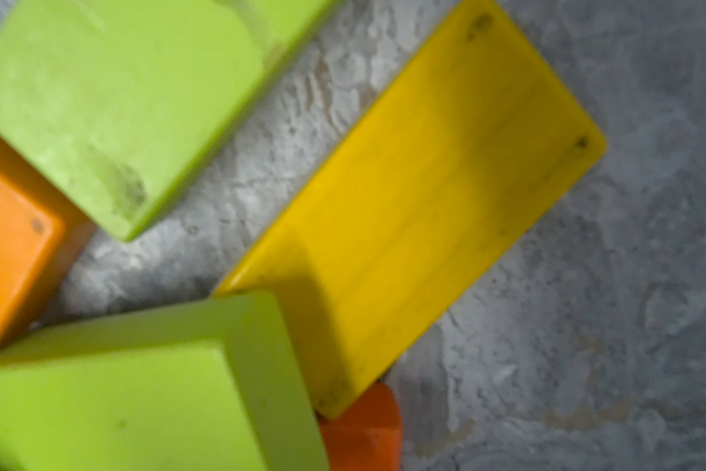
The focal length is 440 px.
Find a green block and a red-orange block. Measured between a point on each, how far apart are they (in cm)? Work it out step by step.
Green block: pixel (144, 421), depth ≈ 6.4 cm
Red-orange block: pixel (341, 460), depth ≈ 7.8 cm
Gap in the image plane ≈ 3.1 cm
Depth gap = 7.8 - 6.4 = 1.4 cm
Straight-line distance = √(gap in the image plane² + depth gap²) = √(3.1² + 1.4²) = 3.4 cm
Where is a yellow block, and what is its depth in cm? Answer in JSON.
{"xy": [416, 204], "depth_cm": 6.8}
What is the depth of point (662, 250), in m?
0.08
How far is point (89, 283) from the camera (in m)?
0.08
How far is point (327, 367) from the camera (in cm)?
7.5
